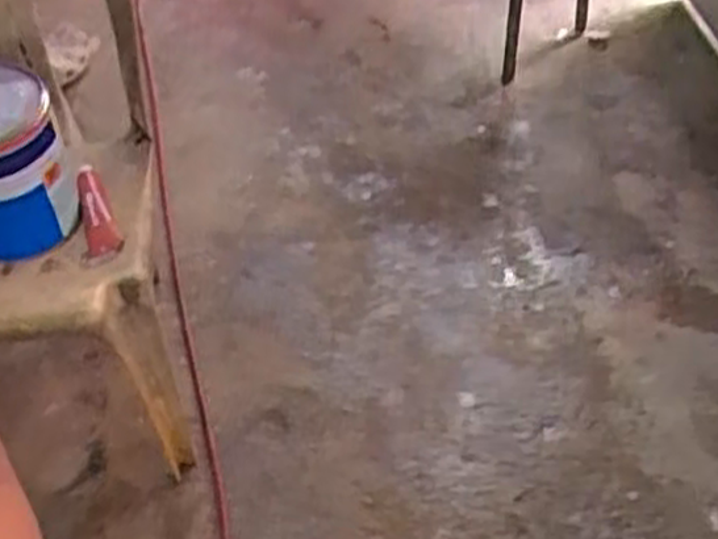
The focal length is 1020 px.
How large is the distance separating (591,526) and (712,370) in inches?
13.69

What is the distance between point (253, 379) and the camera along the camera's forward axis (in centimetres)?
165.6

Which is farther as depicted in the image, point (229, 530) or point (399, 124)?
point (399, 124)

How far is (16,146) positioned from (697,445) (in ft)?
3.47

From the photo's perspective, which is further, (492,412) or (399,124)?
(399,124)

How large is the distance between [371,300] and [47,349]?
1.761 feet

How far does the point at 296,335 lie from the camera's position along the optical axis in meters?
1.70

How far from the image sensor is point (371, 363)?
1658 millimetres

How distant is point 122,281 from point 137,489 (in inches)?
16.41

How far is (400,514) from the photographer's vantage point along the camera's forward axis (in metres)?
1.50

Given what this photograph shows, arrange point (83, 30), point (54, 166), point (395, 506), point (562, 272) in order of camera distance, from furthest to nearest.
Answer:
point (83, 30) > point (562, 272) > point (395, 506) > point (54, 166)

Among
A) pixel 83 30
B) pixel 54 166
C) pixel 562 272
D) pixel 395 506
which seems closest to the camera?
pixel 54 166

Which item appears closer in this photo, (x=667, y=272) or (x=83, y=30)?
(x=667, y=272)

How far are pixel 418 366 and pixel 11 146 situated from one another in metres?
0.72

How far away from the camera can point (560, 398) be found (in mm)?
1603

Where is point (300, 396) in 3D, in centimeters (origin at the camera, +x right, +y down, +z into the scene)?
(-9.2, 19.9, 161.3)

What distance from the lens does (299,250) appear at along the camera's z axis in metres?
1.82

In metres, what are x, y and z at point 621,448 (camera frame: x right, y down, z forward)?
(0.397, 0.272, 1.552)

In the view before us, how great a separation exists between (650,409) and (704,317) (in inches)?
8.37

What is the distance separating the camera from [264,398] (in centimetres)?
161.7

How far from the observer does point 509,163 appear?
191.8 cm

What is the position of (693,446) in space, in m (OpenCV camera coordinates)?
(0.505, 0.266, 1.544)

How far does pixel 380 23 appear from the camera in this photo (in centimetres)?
224.0
